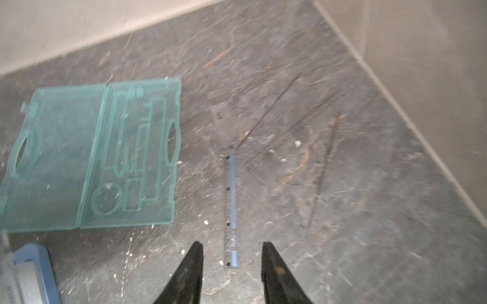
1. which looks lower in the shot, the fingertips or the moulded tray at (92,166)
the fingertips
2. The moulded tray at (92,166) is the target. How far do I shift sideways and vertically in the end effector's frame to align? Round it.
25 centimetres to the left, 7 centimetres down
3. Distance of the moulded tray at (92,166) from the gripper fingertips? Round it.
33 centimetres
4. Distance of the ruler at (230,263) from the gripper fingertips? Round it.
18 centimetres
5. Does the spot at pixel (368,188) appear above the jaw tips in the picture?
yes
